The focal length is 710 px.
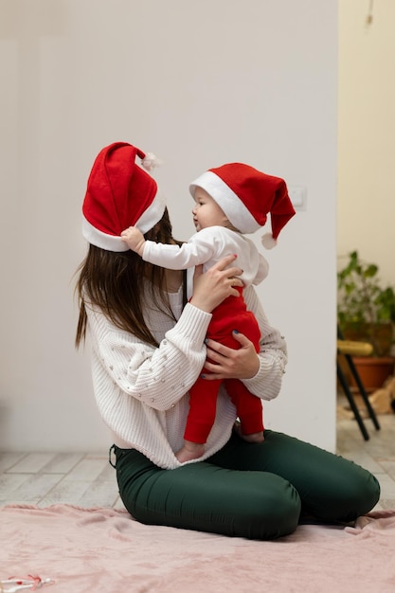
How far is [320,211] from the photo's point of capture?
111 inches

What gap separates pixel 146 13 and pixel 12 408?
1701mm

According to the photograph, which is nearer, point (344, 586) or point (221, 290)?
point (344, 586)

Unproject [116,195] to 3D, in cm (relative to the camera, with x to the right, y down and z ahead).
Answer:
(-19, -24, 169)

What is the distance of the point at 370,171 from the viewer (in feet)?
15.3

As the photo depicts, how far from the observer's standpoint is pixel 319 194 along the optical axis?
2.83m

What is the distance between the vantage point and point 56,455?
2.87 meters

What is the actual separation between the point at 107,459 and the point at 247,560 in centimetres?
140

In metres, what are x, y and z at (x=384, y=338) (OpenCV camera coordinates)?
(1.20, 0.27, 4.55)

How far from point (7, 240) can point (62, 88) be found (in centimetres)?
66

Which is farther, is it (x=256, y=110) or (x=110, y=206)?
(x=256, y=110)

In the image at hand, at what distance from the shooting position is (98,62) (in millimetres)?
2861

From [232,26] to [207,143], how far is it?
1.54 feet

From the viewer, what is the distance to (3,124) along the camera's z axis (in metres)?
2.89

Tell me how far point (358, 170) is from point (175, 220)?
2230 mm

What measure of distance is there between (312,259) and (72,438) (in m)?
1.23

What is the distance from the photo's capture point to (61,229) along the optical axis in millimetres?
2885

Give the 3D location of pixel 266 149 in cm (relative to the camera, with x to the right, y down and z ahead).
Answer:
(28, -59, 284)

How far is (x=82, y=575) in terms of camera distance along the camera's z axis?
4.48ft

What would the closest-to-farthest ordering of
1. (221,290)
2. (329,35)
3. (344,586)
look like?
(344,586) < (221,290) < (329,35)

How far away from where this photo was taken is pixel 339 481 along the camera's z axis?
5.77 feet

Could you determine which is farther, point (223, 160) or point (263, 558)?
point (223, 160)

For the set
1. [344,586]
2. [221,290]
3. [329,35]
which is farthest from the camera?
[329,35]
